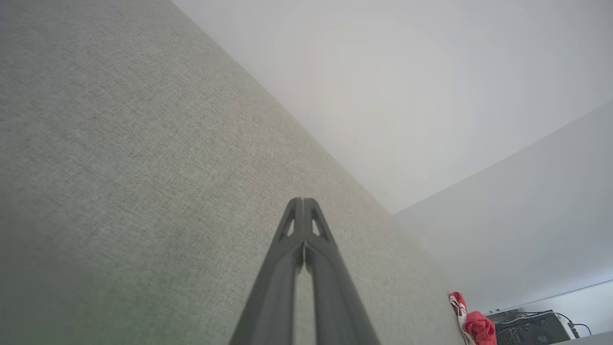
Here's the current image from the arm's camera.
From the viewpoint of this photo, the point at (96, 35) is 205mm away.
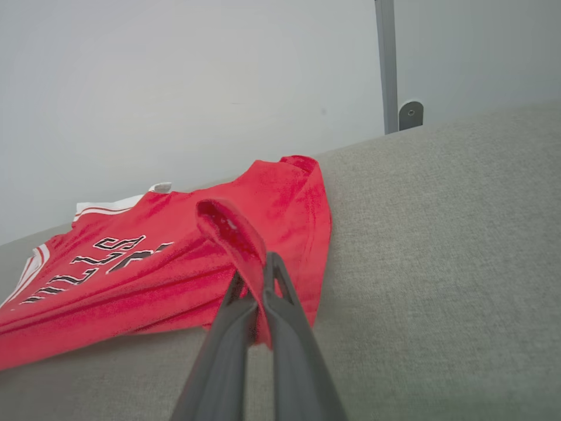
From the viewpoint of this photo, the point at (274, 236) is 236mm away.
